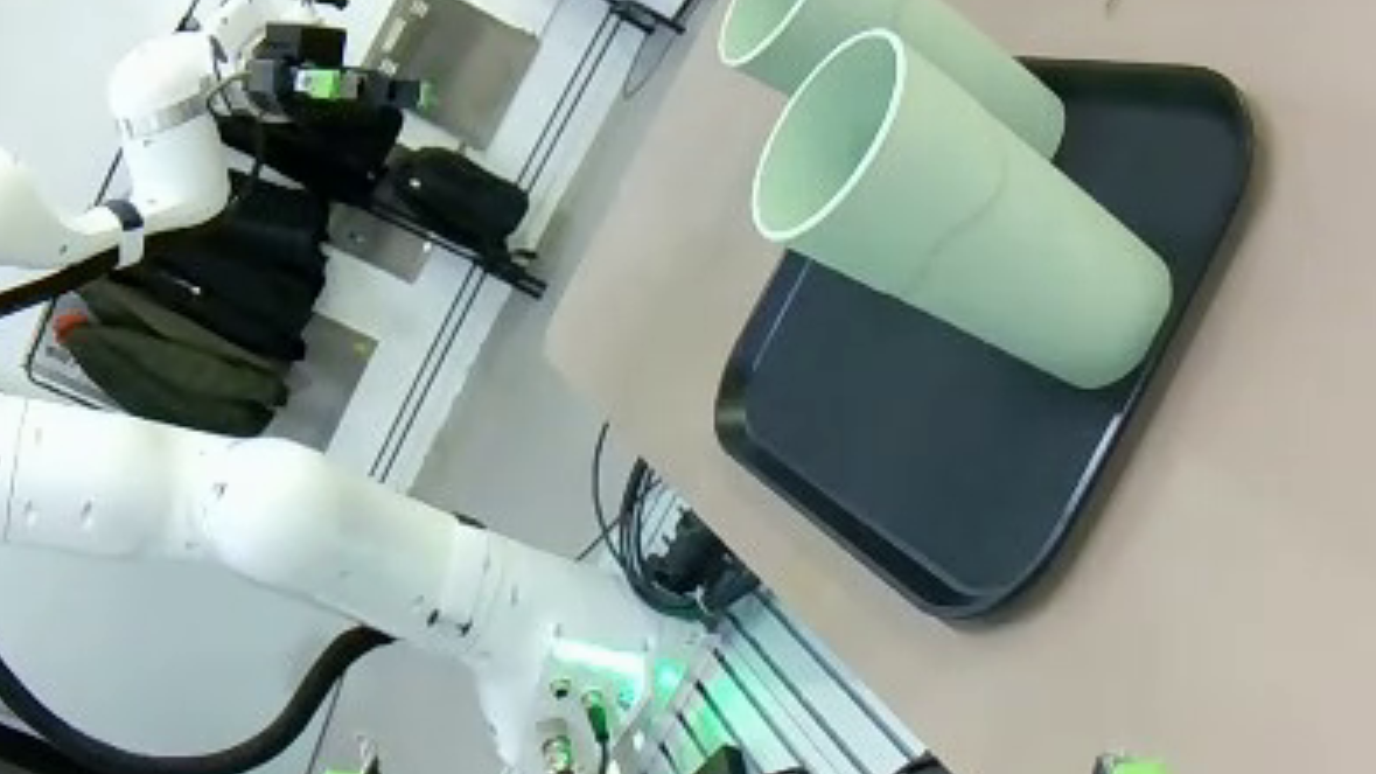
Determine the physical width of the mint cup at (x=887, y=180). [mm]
~71 millimetres
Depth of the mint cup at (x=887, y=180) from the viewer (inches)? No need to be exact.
~16 inches
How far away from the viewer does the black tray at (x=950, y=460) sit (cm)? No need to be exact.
~58 centimetres
